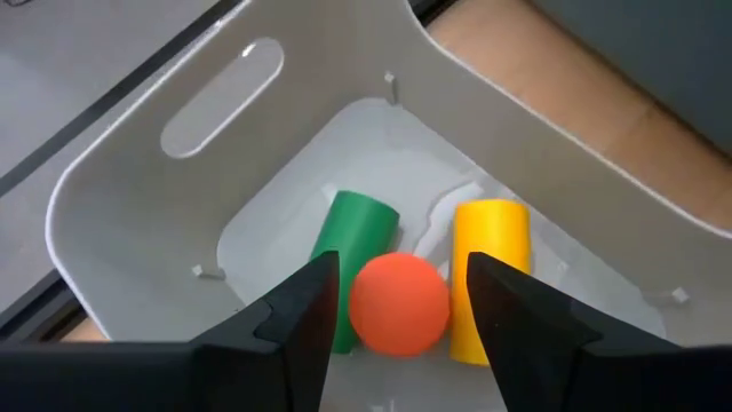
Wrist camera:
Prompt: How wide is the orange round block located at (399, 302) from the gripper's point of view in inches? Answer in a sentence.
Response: It's about 1.1 inches across.

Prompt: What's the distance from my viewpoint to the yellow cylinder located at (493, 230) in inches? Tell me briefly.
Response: Around 5.3 inches.

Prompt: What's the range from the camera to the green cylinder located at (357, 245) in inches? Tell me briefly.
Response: About 5.6 inches from the camera.

